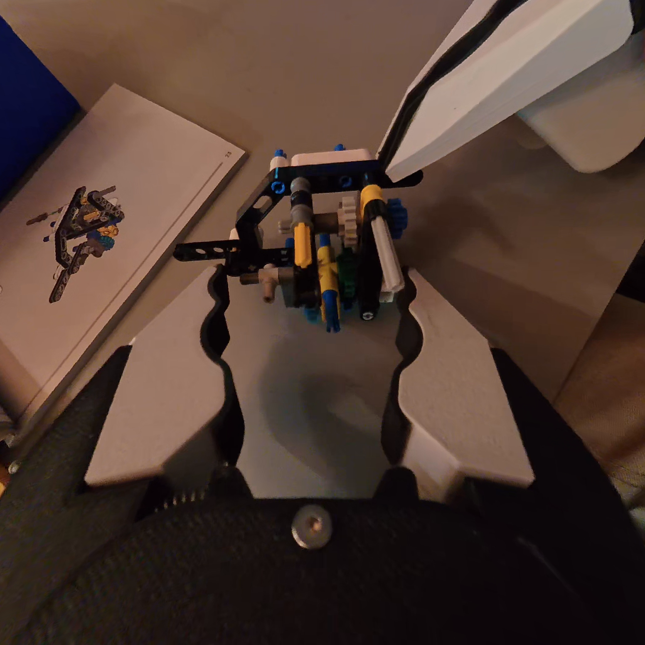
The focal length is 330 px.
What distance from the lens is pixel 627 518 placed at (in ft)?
0.19

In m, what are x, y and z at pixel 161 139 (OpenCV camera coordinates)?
(-0.100, -0.115, 0.200)

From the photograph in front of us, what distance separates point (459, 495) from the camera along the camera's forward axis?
67 millimetres

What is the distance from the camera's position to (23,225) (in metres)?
0.21

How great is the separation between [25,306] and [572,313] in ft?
0.91

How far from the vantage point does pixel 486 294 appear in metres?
0.15

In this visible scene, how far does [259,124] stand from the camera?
7.53 inches

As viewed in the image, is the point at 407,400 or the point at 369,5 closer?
the point at 407,400

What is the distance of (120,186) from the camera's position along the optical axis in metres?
0.20

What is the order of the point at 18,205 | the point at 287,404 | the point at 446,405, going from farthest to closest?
the point at 18,205, the point at 287,404, the point at 446,405

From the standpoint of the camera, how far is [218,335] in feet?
0.34

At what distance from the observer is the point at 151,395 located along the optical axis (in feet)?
0.25

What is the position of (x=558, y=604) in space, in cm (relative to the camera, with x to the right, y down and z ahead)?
(3.0, 3.6, 4.6)

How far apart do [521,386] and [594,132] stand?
0.278 ft

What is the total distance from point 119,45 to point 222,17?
0.08m

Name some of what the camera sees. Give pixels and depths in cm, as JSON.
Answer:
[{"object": "open instruction booklet", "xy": [92, 244], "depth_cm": 19.2}]

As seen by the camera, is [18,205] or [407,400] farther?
[18,205]

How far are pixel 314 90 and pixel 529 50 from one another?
14.4 centimetres
